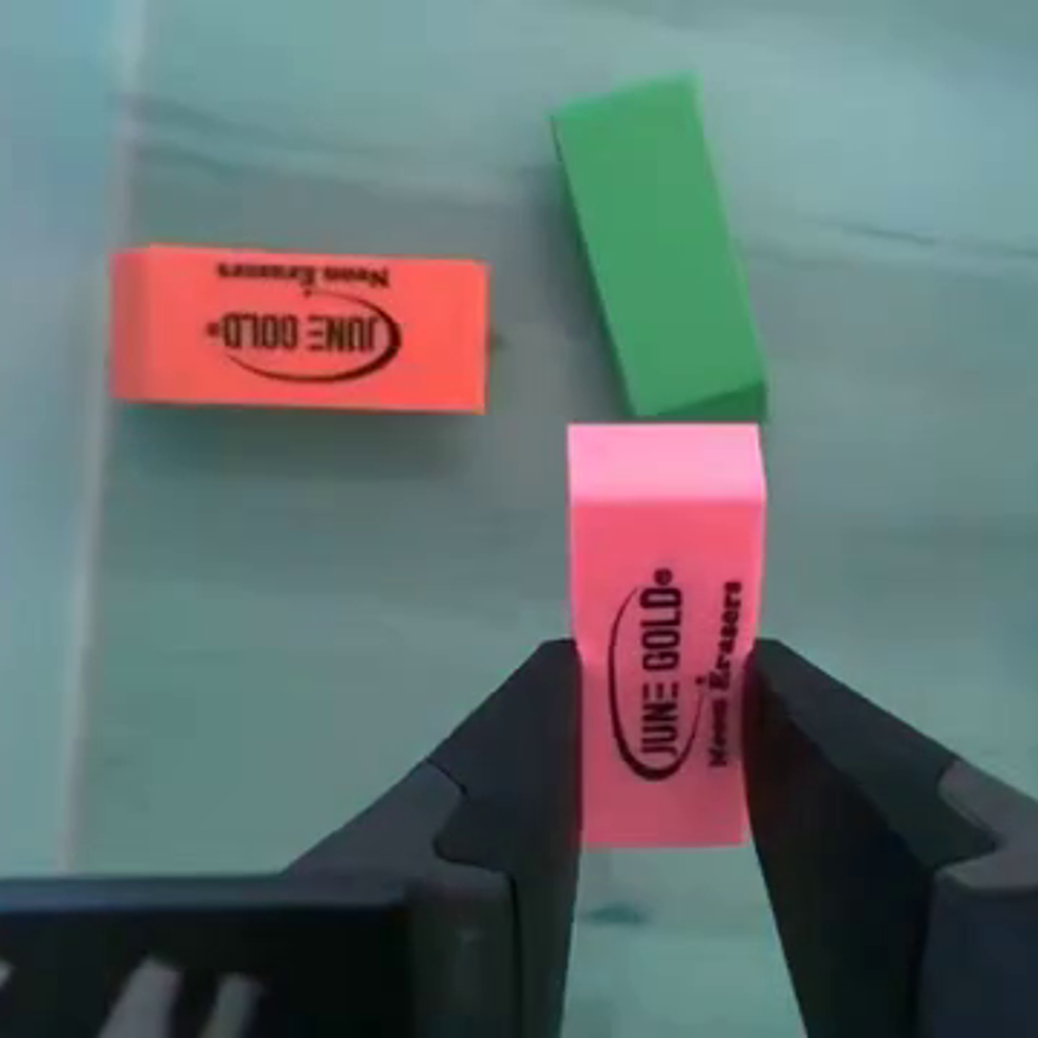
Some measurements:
The pink eraser at (x=664, y=477): how wide? about 1.9 centimetres
What is the maximum extent of the pink eraser at (x=664, y=477)? about 4.7 centimetres
How far does the pink eraser at (x=664, y=477) lie from the point of view of this shot? about 9.5 centimetres
